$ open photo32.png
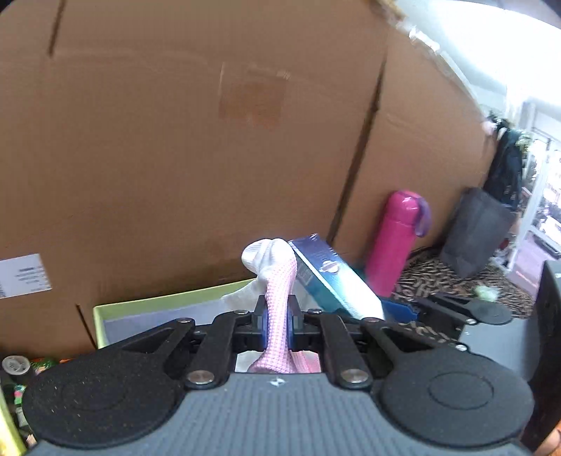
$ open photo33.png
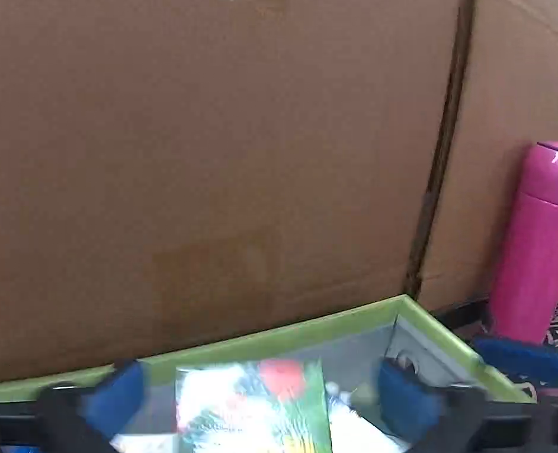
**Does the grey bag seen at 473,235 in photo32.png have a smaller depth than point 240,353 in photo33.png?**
No.

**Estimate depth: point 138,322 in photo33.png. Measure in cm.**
20.7 cm.

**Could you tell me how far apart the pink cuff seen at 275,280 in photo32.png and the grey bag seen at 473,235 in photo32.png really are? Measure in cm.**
70.4 cm.

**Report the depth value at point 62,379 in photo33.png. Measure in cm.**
17.8 cm.

